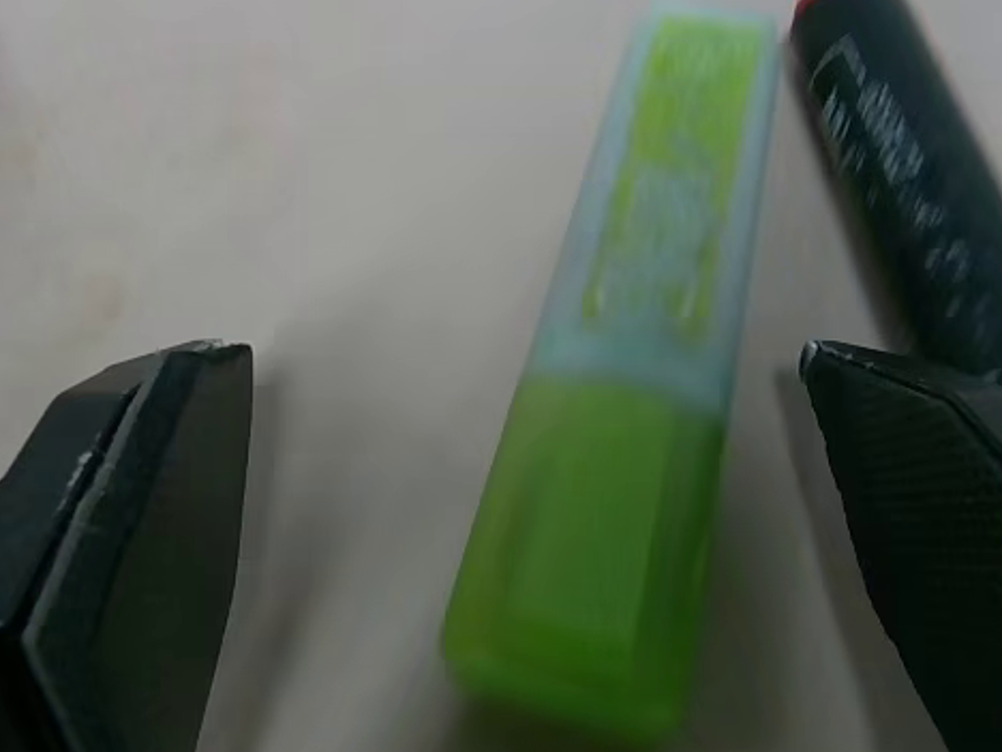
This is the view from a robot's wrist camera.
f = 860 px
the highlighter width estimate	2.2 cm
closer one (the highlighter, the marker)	the highlighter
